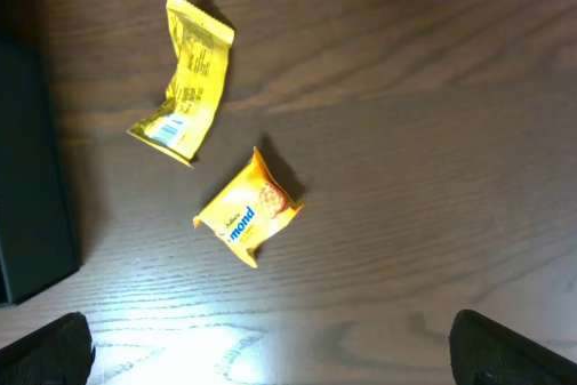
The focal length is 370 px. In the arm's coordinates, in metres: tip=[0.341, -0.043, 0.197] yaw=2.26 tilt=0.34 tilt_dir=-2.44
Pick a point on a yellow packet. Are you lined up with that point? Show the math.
Yellow packet: at (251, 210)
Where the gripper would land: (267, 229)
Error right in the image ≈ -0.011 m
Error up in the image ≈ 0.015 m
Image right, in the arm's axes = (cos(yaw), sin(yaw)) = (cos(2.26), sin(2.26)) = (-0.636, 0.772)
Image up, in the arm's axes = (-sin(yaw), cos(yaw)) = (-0.772, -0.636)
Move = error right × image right + error up × image up = -0.011 × (-0.636, 0.772) + 0.015 × (-0.772, -0.636) = (-0.005, -0.018) m
Goal = tip + move = (0.341, -0.043) + (-0.005, -0.018) = (0.336, -0.061) m
Distance to move = √((-0.005)² + (-0.018)²) = 0.019 m
Lined up (within 0.02 m)? 0.019 < 0.02, so yes
